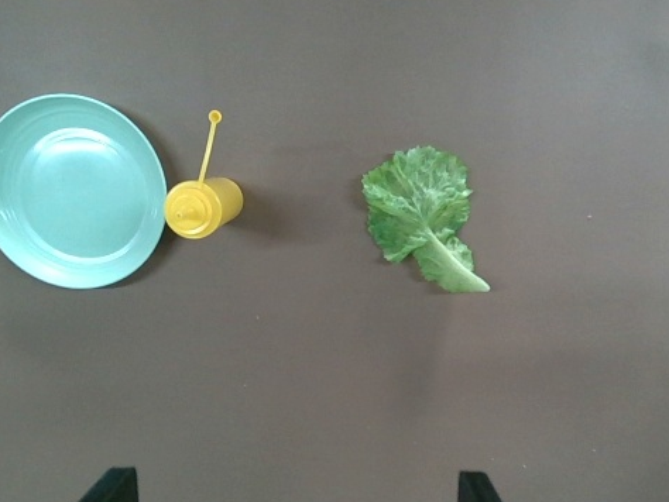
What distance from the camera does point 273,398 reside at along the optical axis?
2.059 ft

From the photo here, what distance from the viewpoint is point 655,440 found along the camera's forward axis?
63.3 cm

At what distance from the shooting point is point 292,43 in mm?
569

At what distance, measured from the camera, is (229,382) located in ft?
2.051

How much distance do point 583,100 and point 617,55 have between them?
0.054 metres

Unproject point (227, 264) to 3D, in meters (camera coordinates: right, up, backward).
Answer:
(-0.117, -0.015, -0.604)

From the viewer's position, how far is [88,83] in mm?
576

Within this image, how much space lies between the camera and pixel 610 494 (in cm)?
64.4

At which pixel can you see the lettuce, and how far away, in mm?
[422,213], 574 mm

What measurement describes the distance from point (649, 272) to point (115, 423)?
25.15 inches

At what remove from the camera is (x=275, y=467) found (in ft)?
2.104

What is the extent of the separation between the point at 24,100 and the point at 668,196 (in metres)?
0.692

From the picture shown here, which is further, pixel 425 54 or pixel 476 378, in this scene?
pixel 476 378

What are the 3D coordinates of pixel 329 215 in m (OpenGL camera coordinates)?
(-0.005, 0.038, -0.596)

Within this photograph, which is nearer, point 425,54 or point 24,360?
point 425,54

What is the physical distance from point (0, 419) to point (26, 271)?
0.187 metres

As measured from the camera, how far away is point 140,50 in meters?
0.571
